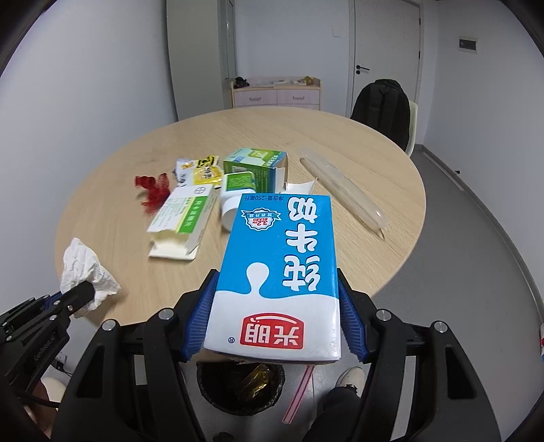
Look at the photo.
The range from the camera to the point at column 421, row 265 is one hundred two centimetres.
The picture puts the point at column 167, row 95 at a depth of one hundred twenty-five centimetres.
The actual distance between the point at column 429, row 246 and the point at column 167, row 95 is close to two hundred nineteen centimetres.
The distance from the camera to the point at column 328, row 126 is fifty-two centimetres.
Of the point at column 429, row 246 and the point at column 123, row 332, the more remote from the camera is the point at column 429, row 246.
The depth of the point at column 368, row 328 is seven centimetres.
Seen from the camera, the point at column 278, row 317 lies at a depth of nine centimetres.
